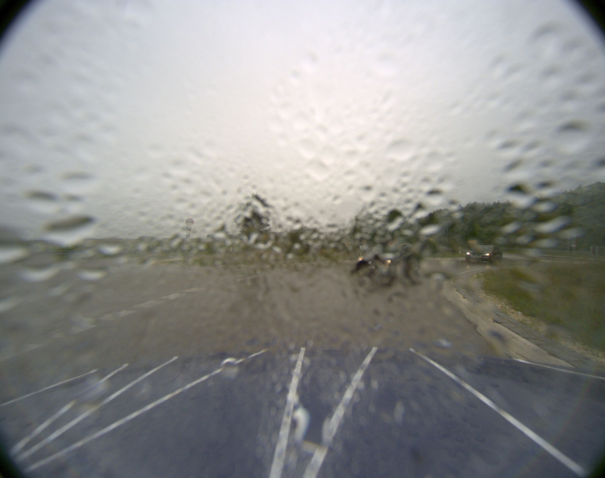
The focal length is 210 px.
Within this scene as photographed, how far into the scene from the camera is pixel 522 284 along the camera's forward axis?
17.7 feet

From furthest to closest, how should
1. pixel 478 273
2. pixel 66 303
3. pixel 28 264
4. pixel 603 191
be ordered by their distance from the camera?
pixel 603 191
pixel 28 264
pixel 478 273
pixel 66 303

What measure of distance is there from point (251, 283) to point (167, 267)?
882cm

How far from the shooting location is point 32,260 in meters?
16.4

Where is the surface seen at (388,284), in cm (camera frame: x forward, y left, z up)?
(796, -317, -162)

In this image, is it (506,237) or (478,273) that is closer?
(478,273)

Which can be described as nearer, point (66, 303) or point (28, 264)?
point (66, 303)

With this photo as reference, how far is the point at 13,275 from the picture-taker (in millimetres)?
11096

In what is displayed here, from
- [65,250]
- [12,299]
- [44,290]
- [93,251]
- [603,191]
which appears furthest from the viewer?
[603,191]

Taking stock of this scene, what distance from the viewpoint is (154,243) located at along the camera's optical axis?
27492 mm

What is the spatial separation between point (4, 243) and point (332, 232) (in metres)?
30.8

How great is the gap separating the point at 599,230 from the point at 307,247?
159 ft

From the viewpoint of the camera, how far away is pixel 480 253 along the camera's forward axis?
17.5m

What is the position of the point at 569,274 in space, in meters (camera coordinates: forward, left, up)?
(7.95, -9.95, -1.24)

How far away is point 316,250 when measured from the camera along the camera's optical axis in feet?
72.7

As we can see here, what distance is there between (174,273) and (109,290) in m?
3.71

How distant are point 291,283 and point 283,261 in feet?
22.7

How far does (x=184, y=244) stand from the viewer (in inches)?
1119

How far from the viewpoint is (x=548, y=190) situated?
42950 mm

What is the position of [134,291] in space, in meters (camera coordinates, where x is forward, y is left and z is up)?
(7.20, 5.73, -1.69)

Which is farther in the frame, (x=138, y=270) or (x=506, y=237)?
(x=506, y=237)

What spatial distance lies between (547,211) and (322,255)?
52.2 metres

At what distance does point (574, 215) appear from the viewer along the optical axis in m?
35.3
